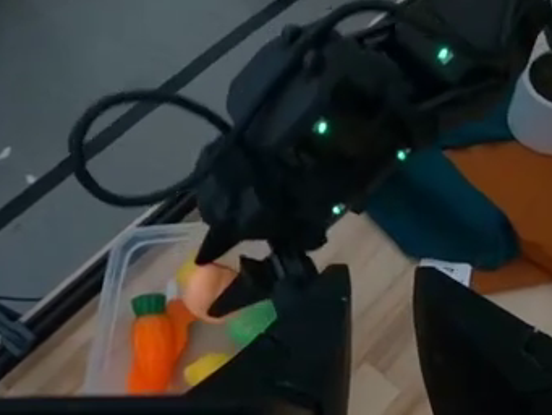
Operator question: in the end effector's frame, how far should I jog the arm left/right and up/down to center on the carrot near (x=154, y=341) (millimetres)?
left: 176 mm, down: 225 mm
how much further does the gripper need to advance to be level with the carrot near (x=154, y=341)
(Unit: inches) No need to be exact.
12 in
